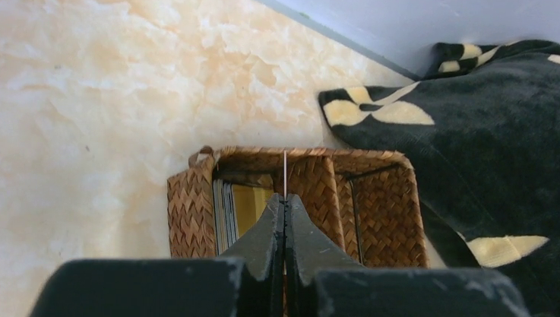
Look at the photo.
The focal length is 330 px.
Which is the more faraway one, the spot at column 443, row 193 or the spot at column 439, row 228?
The spot at column 439, row 228.
Measure the spot at column 36, row 18 to the spot at column 87, row 48, straight line. Give it in centimeters. Round it.
About 3cm.
Estimate the real-world distance between the spot at column 316, row 124 and the spot at column 310, row 100. Give it in centimeters. Round it.
About 3cm.
Camera-to-spot at column 435, row 99 range? Give it in centimeters. Round it.
About 34cm.
